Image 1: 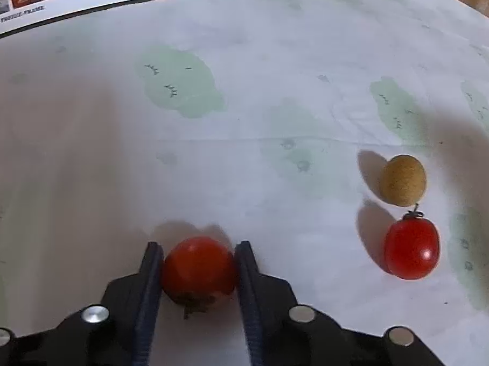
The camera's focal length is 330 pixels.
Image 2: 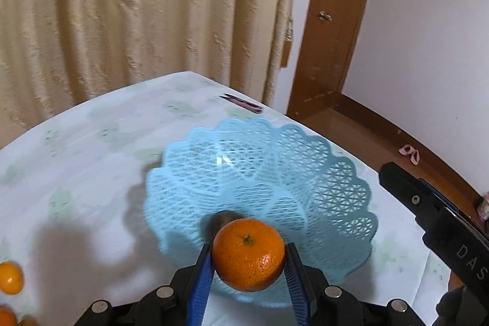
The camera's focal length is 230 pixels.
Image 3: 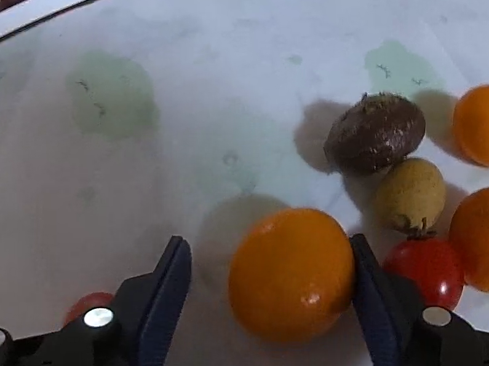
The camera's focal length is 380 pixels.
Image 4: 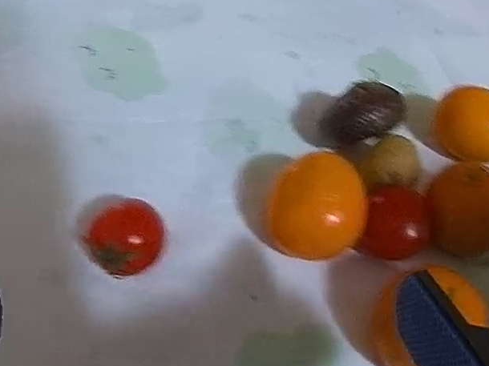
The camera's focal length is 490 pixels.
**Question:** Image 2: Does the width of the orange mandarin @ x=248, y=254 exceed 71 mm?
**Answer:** nope

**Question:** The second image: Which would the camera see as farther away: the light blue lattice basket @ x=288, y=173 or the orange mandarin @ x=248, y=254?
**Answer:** Given the light blue lattice basket @ x=288, y=173 and the orange mandarin @ x=248, y=254, the farther one from the lens is the light blue lattice basket.

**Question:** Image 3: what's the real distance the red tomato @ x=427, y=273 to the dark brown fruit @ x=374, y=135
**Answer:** A string stretched from the red tomato @ x=427, y=273 to the dark brown fruit @ x=374, y=135 would measure 51 mm.

